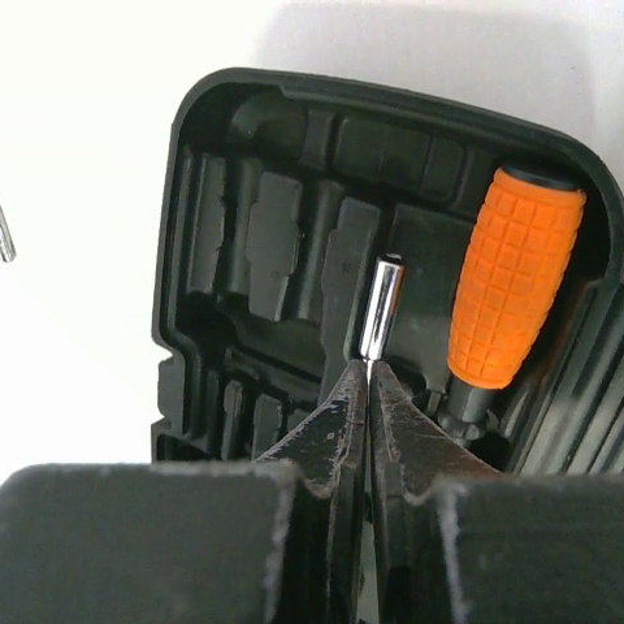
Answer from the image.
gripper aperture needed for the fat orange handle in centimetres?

2.5

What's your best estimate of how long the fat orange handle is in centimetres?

5.6

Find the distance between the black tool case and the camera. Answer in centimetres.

15.4

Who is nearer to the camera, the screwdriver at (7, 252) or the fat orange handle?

fat orange handle

